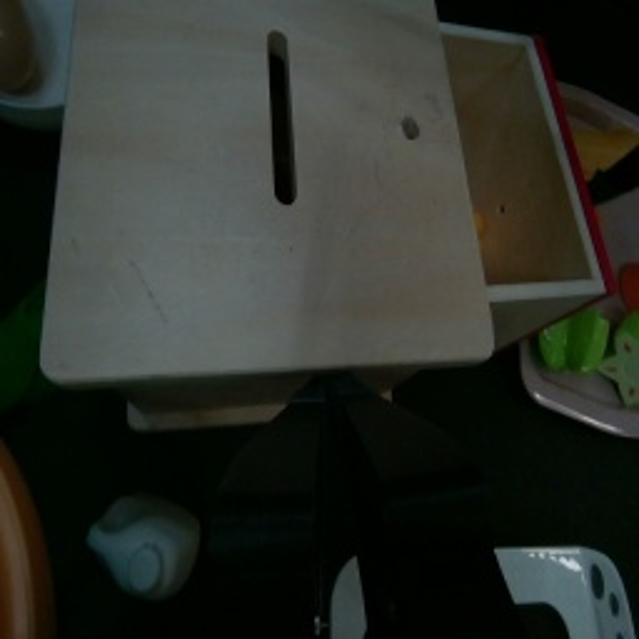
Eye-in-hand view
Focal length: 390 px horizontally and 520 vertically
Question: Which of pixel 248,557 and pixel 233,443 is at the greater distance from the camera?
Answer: Pixel 233,443.

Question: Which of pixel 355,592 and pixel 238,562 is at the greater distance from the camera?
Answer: Pixel 355,592.

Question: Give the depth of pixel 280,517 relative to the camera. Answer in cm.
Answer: 7.1 centimeters.

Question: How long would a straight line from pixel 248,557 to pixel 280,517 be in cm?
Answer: 0.8 centimeters.

